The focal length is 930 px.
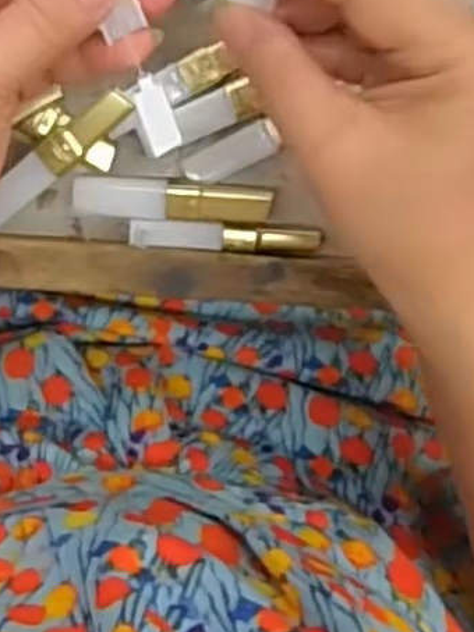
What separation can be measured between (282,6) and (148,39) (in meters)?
0.044

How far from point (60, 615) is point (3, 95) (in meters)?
0.153

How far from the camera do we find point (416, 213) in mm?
264

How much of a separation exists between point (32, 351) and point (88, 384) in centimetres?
3.1

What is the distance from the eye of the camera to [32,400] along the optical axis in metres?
0.415

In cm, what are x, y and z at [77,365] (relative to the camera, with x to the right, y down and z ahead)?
(-7.1, 2.2, 41.5)

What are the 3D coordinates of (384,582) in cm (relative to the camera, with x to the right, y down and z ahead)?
(5.3, 9.8, 36.1)

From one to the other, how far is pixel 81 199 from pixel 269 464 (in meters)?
0.142

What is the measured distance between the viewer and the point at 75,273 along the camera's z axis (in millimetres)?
348

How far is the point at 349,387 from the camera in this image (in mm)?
444

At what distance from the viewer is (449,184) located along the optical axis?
0.261 metres

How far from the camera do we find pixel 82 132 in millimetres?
345

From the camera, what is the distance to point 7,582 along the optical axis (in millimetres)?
296

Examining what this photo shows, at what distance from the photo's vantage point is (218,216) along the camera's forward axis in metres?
0.355

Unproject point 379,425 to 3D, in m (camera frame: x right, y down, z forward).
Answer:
(0.064, 0.049, 0.439)

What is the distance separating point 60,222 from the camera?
1.200 feet

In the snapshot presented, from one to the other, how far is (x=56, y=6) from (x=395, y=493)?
0.880 ft
